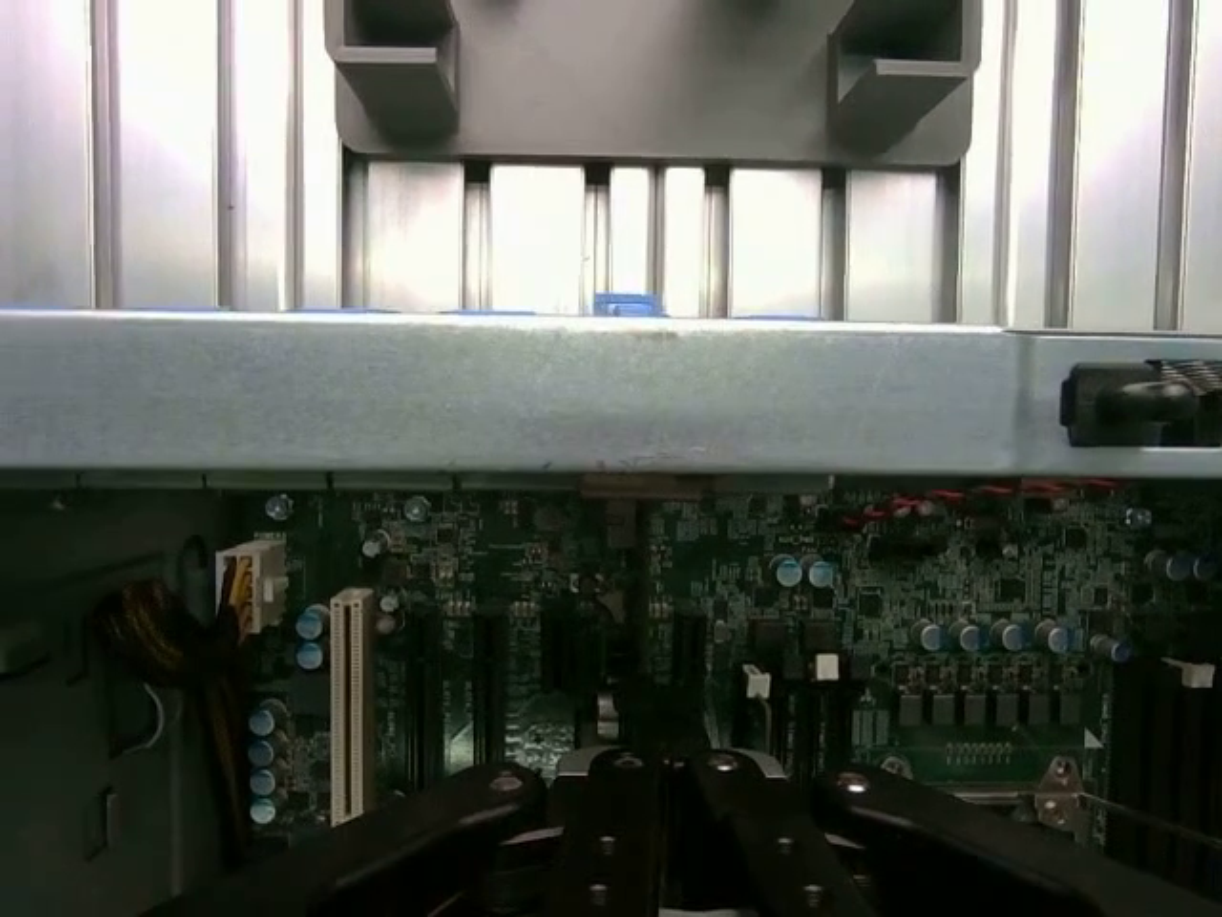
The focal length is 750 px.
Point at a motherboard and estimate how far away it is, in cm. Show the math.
Pixel: (936, 635)
Edges: (248, 668), (1188, 641)
Size in the image = sqrt((1188 - 248)^2 + (668 - 641)^2) = 940 px
True size ≈ 29.8 cm
Depth = focal length * true size / size in the image = 750 * 29.8 / 940 = 23.8 cm
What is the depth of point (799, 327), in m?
0.082
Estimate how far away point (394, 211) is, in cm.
24.7
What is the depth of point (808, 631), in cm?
23.1
